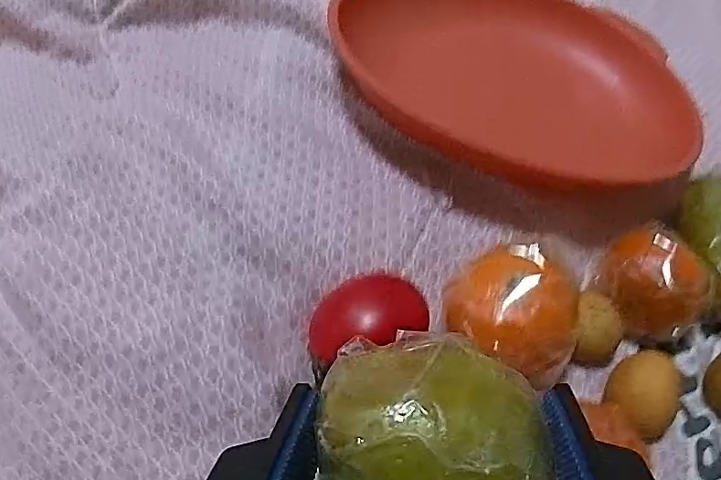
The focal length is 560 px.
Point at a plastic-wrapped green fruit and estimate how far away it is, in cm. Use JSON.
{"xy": [434, 450], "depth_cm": 9.4}
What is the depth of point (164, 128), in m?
0.168
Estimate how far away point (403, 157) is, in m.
0.188
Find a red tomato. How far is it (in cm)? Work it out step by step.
Location: (370, 313)
Opposite edges: (307, 337), (420, 291)
Size in pixels = √((420 − 307)² + (337 − 291)²) = 122 px
Real size ≈ 3.2 cm
Distance from the camera = focal length × real size ÷ size in pixels = 560 × 3.2 ÷ 122 = 14.7 cm
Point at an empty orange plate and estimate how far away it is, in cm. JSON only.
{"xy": [512, 85], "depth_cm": 22.0}
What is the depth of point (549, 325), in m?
0.146
